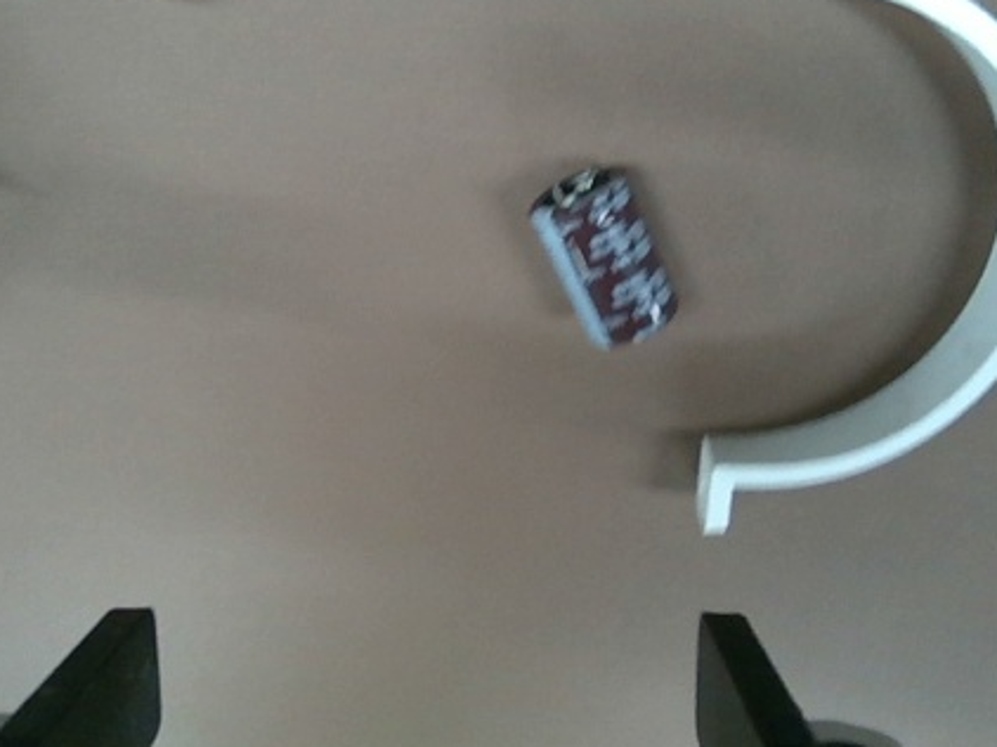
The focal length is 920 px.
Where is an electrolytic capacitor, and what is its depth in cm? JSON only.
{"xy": [589, 223], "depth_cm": 25.7}
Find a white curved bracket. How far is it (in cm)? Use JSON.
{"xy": [880, 429], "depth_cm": 29.0}
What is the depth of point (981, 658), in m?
0.35
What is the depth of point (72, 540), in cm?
35.8
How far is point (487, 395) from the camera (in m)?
0.32
